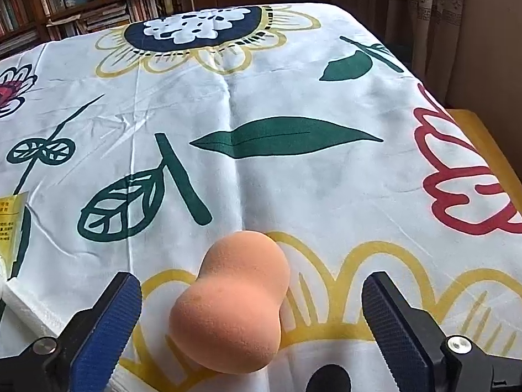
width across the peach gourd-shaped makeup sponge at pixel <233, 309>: 3 cm.
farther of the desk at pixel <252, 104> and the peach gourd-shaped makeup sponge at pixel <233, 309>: The desk.
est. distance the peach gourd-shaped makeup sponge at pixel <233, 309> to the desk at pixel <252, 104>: 16 cm.
